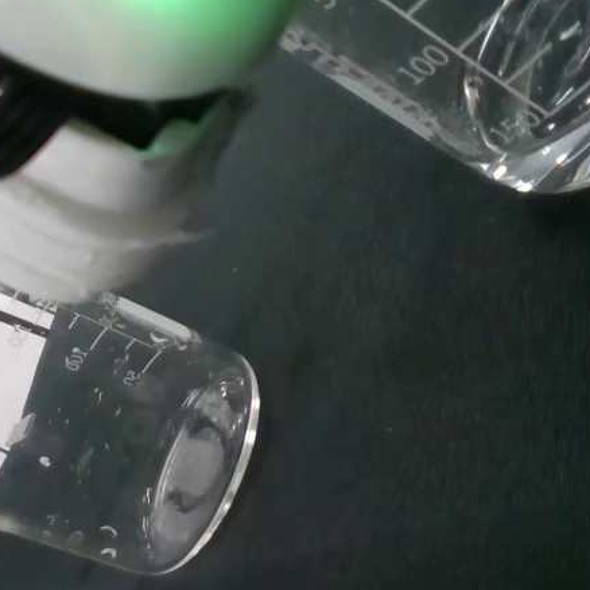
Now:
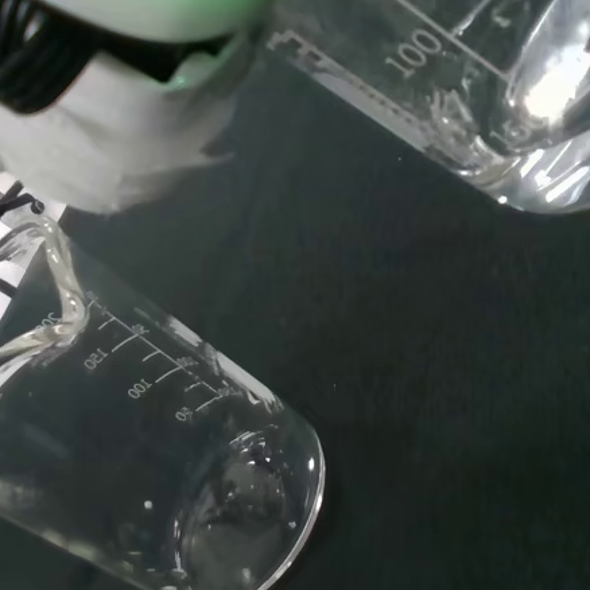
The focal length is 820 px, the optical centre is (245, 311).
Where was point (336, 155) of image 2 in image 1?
[279, 96]
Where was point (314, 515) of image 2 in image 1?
[249, 449]
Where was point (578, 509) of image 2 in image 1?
[461, 369]
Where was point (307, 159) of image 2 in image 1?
[258, 110]
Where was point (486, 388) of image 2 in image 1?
[389, 274]
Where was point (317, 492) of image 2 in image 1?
[249, 427]
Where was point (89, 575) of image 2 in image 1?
[86, 565]
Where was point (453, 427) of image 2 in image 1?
[360, 323]
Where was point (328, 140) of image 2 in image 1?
[273, 85]
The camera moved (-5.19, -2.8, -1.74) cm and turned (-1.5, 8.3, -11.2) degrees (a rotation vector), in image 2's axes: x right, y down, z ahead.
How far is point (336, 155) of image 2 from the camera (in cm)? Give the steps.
Match in image 1: (279, 96)
Lens distortion: small
With the camera's turn undone = (279, 96) rotated by (1.5, -8.3, 11.2) degrees = (204, 72)
Disparity in x = 204 - 336 = -132 px
Pixels from centre = 204 - 245 = -41 px
Depth = (focal length * move right - pixels from centre * move ahead) / disparity = (820 * (-5.19) - (-41) * (-1.74)) / (-132) = (-4255.8 - 71.34) / (-132) = -4327.14 / (-132) = 32.8 cm
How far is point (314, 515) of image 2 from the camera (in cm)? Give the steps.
Match in image 1: (249, 449)
Lens distortion: small
With the camera's turn undone = (249, 449) rotated by (1.5, -8.3, 11.2) degrees = (105, 415)
Disparity in x = 105 - 314 = -209 px
Pixels from centre = 105 - 245 = -140 px
Depth = (focal length * move right - pixels from centre * move ahead) / disparity = (820 * (-5.19) - (-140) * (-1.74)) / (-209) = (-4255.8 - 243.6) / (-209) = -4499.4 / (-209) = 21.5 cm
